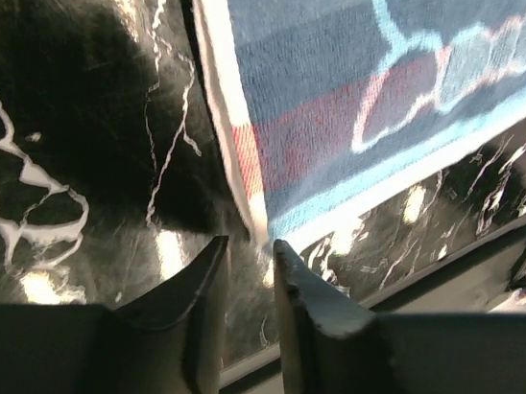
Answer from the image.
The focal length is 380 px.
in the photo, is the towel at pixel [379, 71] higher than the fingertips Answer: Yes.
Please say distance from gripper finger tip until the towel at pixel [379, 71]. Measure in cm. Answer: Close to 8.6 cm.
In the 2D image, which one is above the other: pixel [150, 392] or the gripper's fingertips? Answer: In the 2D image, the gripper's fingertips are above pixel [150, 392].
